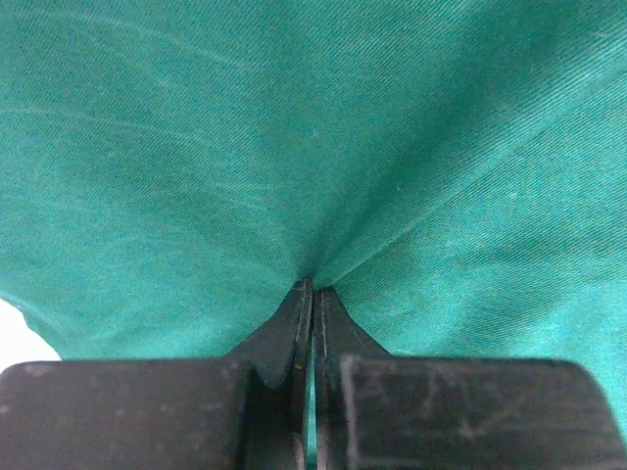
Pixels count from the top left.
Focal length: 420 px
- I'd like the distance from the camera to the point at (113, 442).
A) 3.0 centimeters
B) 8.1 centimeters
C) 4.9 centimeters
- A
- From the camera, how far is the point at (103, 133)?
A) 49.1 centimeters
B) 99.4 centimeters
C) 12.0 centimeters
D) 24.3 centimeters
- C
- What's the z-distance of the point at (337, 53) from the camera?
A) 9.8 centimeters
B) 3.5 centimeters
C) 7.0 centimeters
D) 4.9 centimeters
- A
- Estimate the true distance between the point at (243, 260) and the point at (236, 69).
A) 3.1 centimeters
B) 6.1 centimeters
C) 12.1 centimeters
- B
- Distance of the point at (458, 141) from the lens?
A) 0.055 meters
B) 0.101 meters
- B
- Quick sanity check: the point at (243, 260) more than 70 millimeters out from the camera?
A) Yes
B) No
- A
